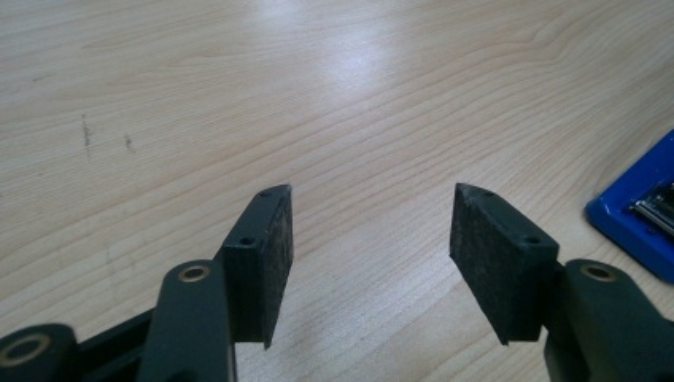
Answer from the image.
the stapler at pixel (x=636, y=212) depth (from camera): 15.5 cm
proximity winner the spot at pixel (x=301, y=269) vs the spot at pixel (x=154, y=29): The spot at pixel (x=301, y=269)
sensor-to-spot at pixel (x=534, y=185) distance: 18.0 cm
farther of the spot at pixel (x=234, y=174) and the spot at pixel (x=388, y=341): The spot at pixel (x=234, y=174)
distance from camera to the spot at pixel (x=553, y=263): 7.0 cm
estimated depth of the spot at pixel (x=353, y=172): 18.5 cm
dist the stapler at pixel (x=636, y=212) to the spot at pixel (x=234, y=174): 19.4 cm
